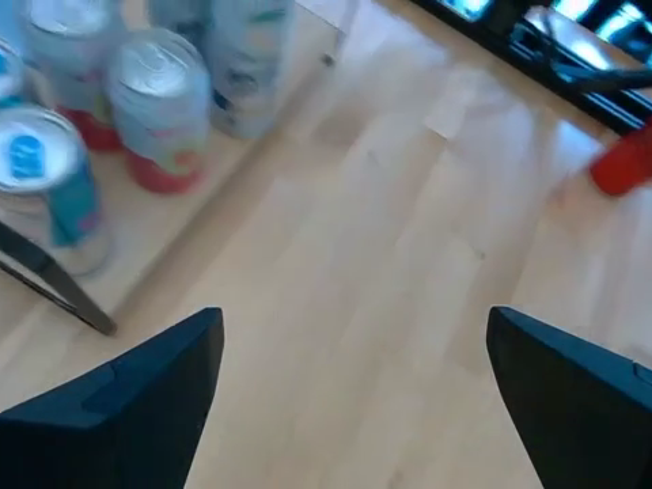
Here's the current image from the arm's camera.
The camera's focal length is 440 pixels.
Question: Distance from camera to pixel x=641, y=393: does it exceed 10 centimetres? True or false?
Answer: false

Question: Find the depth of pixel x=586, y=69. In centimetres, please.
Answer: around 62 centimetres

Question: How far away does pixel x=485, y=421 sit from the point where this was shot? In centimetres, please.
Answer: around 42 centimetres

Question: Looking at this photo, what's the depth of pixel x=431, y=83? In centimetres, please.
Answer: around 57 centimetres

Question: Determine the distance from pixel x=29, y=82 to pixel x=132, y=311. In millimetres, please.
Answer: around 197 millimetres

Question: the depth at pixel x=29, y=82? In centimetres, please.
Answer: around 24 centimetres

